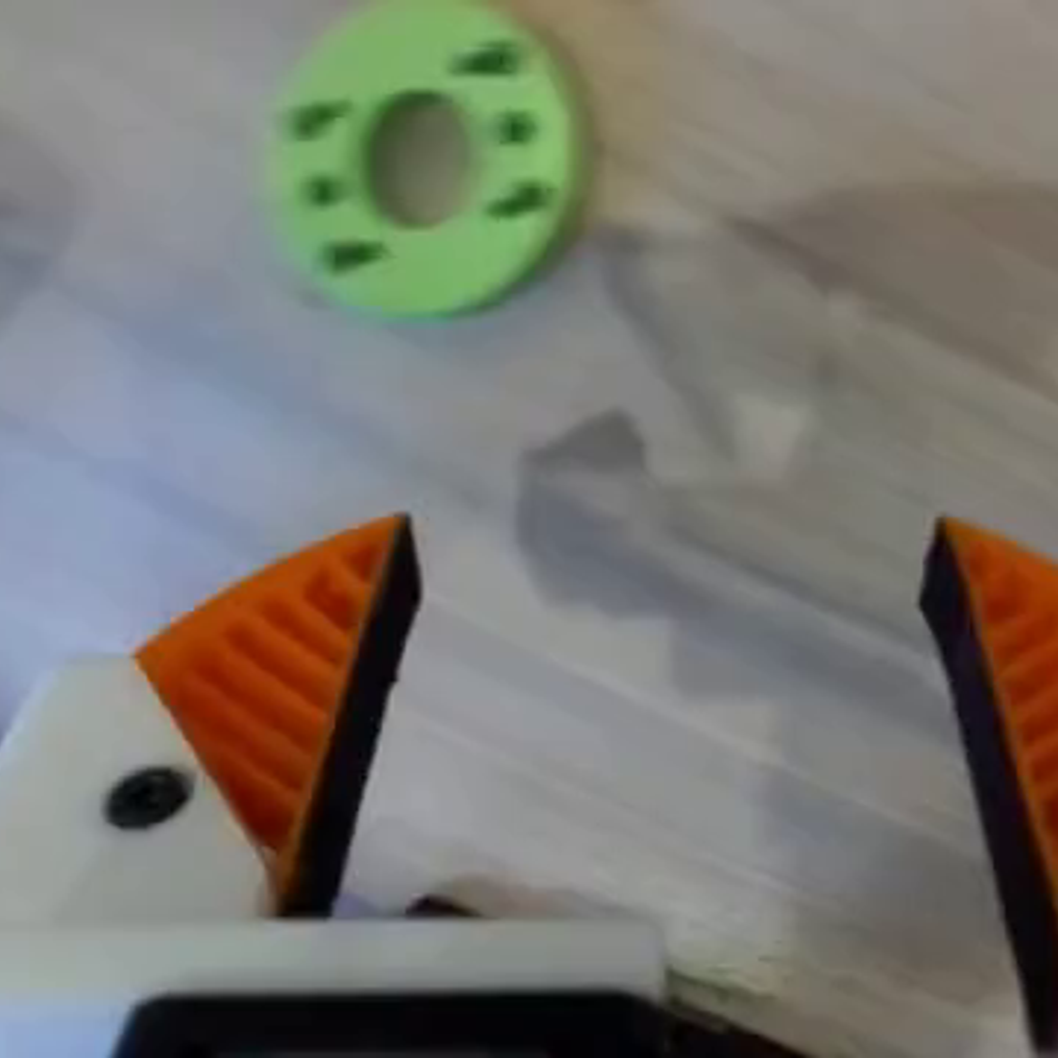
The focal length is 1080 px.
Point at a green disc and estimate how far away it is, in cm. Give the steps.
Pixel: (409, 48)
Opposite edges: (268, 158), (580, 158)
Span in the image = 580 - 268 = 312 px
Physical span ~ 9.0 cm
Distance = focal length * physical span / span in the image = 1080 * 9.0 / 312 = 31.2 cm
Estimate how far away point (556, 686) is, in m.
0.361
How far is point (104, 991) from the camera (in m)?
0.095
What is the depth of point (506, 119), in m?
0.302
